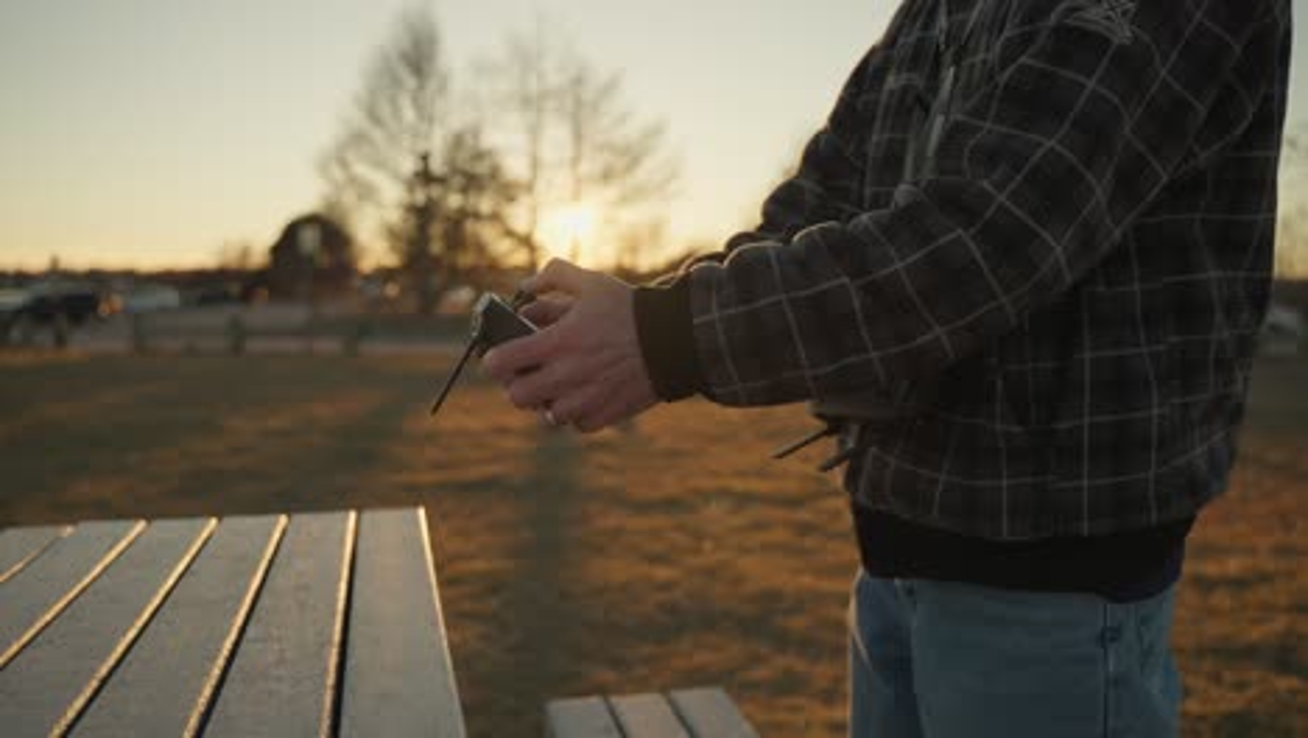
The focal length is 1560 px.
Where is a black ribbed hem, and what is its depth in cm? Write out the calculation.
Location: (1027, 557)
Edge pixels: (859, 549), (1180, 566)
Span in pixels = √((1180 - 859)² + (566 - 549)²) = 321 px
Real span ≈ 30.4 cm
Depth = focal length · real span / span in pixels = 1560 · 30.4 / 321 = 147.7 cm
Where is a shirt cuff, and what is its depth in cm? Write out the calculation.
Location: (669, 339)
Edge pixels: (658, 286), (680, 398)
Span in pixels = √((680 - 658)² + (398 - 286)²) = 114 px
Real span ≈ 9.5 cm
Depth = focal length · real span / span in pixels = 1560 · 9.5 / 114 = 130.0 cm
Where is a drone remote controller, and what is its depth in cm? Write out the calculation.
Location: (490, 334)
Edge pixels: (431, 412), (521, 292)
Span in pixels = √((521 - 431)² + (412 - 292)²) = 150 px
Real span ≈ 13.2 cm
Depth = focal length · real span / span in pixels = 1560 · 13.2 / 150 = 137.3 cm
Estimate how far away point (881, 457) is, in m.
1.570
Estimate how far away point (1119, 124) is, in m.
1.293
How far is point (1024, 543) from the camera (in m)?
1.464
